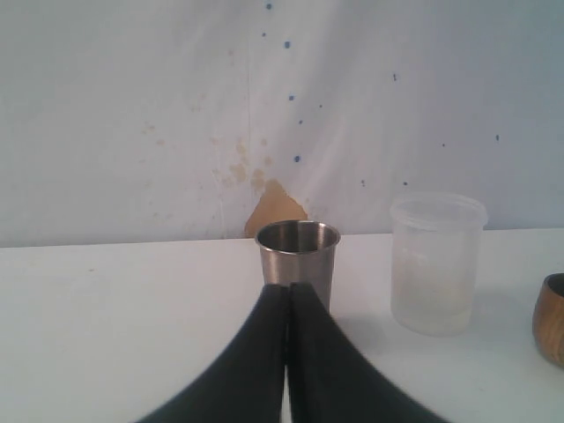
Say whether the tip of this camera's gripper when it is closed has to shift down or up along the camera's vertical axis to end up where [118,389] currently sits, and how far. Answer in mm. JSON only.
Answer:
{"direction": "down", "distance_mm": 146}

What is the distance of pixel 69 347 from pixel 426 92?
1.950ft

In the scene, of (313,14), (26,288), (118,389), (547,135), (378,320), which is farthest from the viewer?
(547,135)

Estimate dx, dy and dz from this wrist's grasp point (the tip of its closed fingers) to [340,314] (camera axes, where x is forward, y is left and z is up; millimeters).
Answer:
(391, -69, -111)

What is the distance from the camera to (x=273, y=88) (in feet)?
2.211

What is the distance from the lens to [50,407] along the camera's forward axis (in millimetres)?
376

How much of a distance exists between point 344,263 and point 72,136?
1.524ft

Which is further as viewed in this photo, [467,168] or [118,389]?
[467,168]

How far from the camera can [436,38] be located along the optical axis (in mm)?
658

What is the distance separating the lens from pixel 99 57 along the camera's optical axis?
0.652m

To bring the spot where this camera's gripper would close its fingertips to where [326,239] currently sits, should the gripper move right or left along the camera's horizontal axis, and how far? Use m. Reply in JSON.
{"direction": "right", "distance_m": 0.048}

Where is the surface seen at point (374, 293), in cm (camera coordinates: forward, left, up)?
(55.4, -11.9, -12.9)

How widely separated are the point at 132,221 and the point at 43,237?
151mm

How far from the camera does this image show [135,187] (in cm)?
71.5

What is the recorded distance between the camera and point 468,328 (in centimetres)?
48.1

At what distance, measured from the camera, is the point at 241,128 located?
691mm

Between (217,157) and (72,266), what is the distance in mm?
268

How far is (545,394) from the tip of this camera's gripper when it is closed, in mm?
379

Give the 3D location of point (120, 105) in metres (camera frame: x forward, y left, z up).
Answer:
(0.674, 0.247, 0.135)

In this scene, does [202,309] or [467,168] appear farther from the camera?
[467,168]

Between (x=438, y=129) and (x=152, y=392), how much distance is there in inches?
21.93

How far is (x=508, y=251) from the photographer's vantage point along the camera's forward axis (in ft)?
2.217

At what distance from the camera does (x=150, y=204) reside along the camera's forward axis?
2.377 feet

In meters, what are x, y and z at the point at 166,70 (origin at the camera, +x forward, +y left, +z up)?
(0.661, 0.173, 0.184)

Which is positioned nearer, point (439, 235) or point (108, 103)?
point (439, 235)

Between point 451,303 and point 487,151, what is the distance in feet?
1.162

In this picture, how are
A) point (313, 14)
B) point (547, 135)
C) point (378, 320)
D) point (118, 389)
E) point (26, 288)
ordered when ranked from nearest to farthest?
point (118, 389) → point (378, 320) → point (26, 288) → point (313, 14) → point (547, 135)
